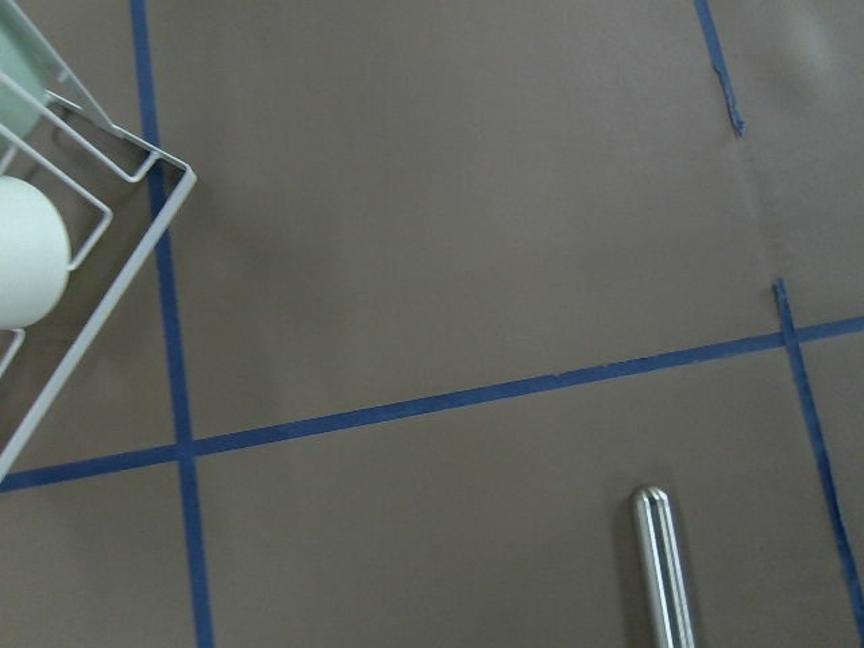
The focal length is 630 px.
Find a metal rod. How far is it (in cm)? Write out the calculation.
Position in the image: (652, 509)
Edge pixels: (644, 571), (680, 565)
Span in the image = √((680 − 644)² + (571 − 565)²) = 36 px
Physical span ≈ 2.2 cm
Depth = focal length × physical span ÷ span in the image = 630 × 2.2 ÷ 36 = 38.5 cm
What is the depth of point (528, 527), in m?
0.390
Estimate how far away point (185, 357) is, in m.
0.386
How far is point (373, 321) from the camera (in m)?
0.401
